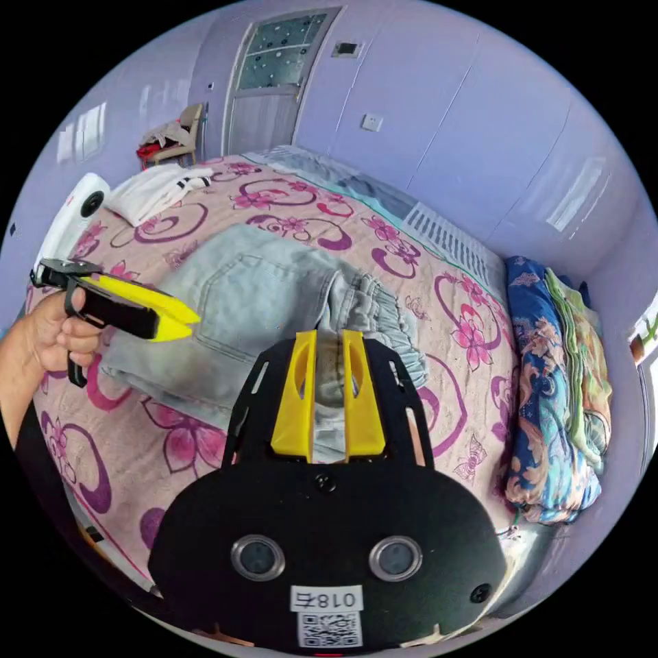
Input: Estimate the depth separation of the spot at column 376, row 235 relative to the spot at column 192, row 406. Use millimeters.
Output: 329
Input: how far between the spot at column 404, row 183 and the spot at column 192, row 406
Use millimeters.
Output: 1311
Input: The spot at column 199, row 307 is how far from the camera? Use millimeters.
Output: 206
Input: So how far away from us is the spot at column 471, row 303 in this picture? Use millimeters.
Output: 476
Input: Estimate the distance from the camera to the spot at column 454, row 341. Use millimeters.
Output: 372
Input: Checking: how far is the spot at column 404, row 183 from my camera right now? Use millimeters.
Output: 863
